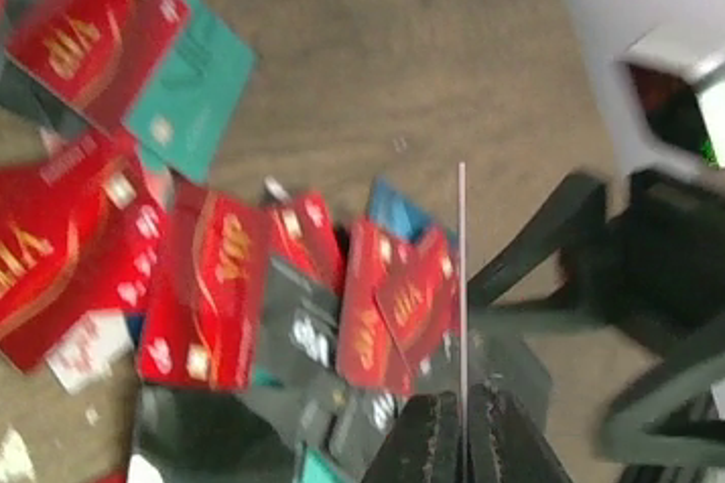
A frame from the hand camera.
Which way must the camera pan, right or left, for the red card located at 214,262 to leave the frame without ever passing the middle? right
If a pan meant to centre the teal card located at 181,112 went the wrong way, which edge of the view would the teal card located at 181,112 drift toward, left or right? left
